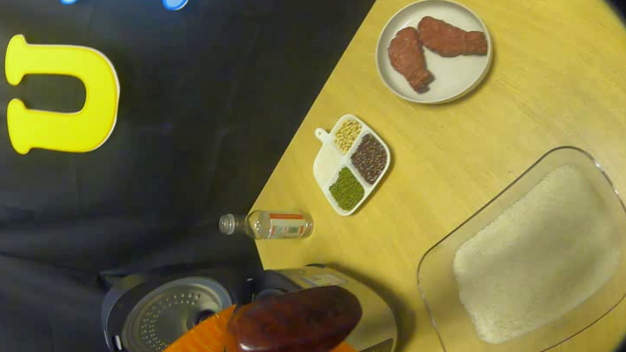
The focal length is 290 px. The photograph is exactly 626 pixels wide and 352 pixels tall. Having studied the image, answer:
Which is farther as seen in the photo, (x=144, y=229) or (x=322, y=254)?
(x=144, y=229)

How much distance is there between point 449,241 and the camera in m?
0.333

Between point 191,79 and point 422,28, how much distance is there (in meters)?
0.486

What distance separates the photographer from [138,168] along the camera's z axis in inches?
24.83

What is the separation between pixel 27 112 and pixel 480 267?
36.17 inches

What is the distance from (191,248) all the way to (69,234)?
0.492 meters

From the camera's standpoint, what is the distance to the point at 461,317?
0.914ft

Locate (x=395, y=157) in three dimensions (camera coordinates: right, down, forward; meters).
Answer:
(0.136, -0.035, 0.448)

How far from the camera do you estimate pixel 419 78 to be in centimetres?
39.1

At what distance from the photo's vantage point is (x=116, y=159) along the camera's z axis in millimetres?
583

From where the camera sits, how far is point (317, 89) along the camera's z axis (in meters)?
0.681

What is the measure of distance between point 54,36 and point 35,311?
107.1 cm

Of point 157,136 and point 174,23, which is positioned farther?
point 157,136

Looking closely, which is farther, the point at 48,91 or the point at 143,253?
the point at 143,253

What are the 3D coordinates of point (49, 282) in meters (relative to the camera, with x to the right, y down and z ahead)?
(-0.990, 0.465, 0.638)

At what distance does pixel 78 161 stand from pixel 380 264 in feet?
2.699

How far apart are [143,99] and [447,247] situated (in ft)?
2.169

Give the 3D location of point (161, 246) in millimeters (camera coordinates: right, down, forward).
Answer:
(-558, 300, 908)

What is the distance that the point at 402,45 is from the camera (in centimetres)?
41.3

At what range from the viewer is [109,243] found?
0.801m

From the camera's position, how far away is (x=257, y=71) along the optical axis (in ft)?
1.962
